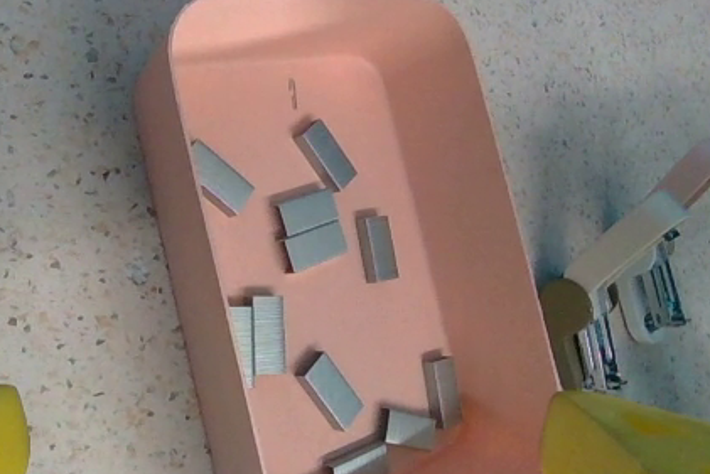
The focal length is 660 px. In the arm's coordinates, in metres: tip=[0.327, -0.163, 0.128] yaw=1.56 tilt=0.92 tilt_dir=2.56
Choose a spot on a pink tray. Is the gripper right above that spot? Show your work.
Pink tray: at (176, 220)
Where the gripper would land: (48, 391)
Error right in the image ≈ 0.026 m
Error up in the image ≈ 0.050 m
Image right, in the arm's axes = (cos(yaw), sin(yaw)) = (cos(1.56), sin(1.56)) = (0.011, 1.000)
Image up, in the arm's axes = (-sin(yaw), cos(yaw)) = (-1.000, 0.011)
Move = error right · image right + error up · image up = 0.026 · (0.011, 1.000) + 0.050 · (-1.000, 0.011) = (-0.050, 0.027) m
Goal = tip + move = (0.327, -0.163) + (-0.050, 0.027) = (0.277, -0.136) m
Length of the move = √((-0.050)² + 0.027²) = 0.057 m
Lined up (within 0.02 m)? 0.057 ≥ 0.02, so no
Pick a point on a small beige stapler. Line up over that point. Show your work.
Small beige stapler: at (628, 262)
Where the gripper would land: (48, 391)
Error right in the image ≈ 0.227 m
Error up in the image ≈ 0.050 m
Image right, in the arm's axes = (cos(yaw), sin(yaw)) = (cos(1.56), sin(1.56)) = (0.011, 1.000)
Image up, in the arm's axes = (-sin(yaw), cos(yaw)) = (-1.000, 0.011)
Move = error right · image right + error up · image up = 0.227 · (0.011, 1.000) + 0.050 · (-1.000, 0.011) = (-0.048, 0.228) m
Goal = tip + move = (0.327, -0.163) + (-0.048, 0.228) = (0.279, 0.065) m
Length of the move = √((-0.048)² + 0.228²) = 0.233 m
Lined up already (within 0.02 m)? 0.233 ≥ 0.02, so no
